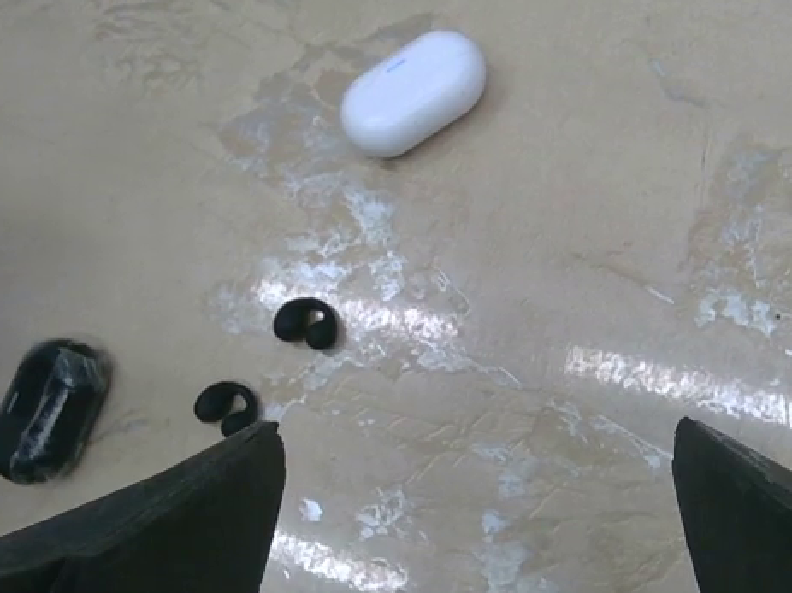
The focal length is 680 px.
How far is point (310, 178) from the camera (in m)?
0.307
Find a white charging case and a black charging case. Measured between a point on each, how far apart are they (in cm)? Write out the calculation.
White charging case: pixel (414, 93), depth ≈ 27.7 cm
Black charging case: pixel (48, 407), depth ≈ 28.7 cm
Gap in the image plane ≈ 20.6 cm
Depth gap = 28.7 − 27.7 = 1.0 cm
Straight-line distance = √(gap in the image plane² + depth gap²) = √(20.6² + 1.0²) = 20.6 cm
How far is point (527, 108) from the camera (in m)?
0.292
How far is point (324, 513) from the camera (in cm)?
28.0
